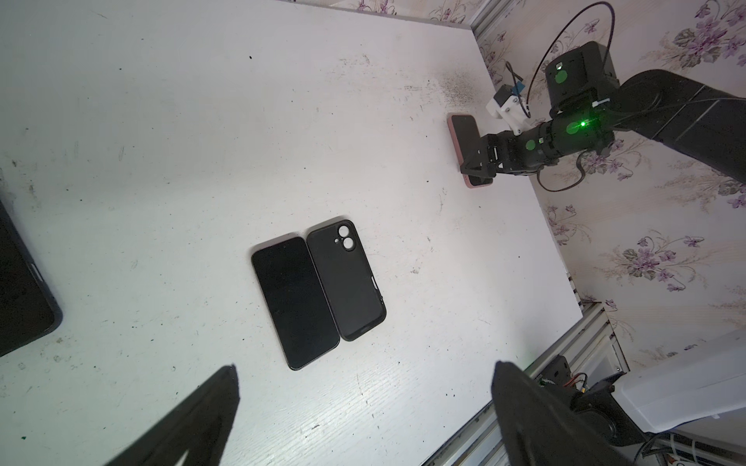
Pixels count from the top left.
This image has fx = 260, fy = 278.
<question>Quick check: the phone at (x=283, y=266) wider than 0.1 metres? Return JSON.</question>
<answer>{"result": false}</answer>
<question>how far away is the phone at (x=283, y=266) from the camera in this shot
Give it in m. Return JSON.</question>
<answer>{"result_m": 0.337}</answer>
